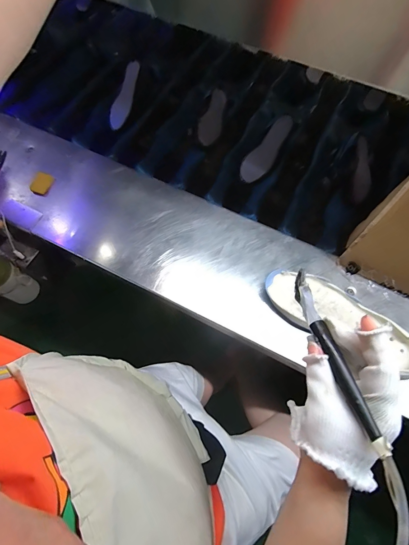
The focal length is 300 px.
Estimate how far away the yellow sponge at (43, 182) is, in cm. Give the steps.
Edges: (47, 173), (36, 194)
Actual size ≈ 5.3 cm
Size in the image = sqrt((47 - 36)^2 + (194 - 173)^2) = 24 px
Depth = focal length * actual size / size in the image = 300 * 5.3 / 24 = 66.2 cm
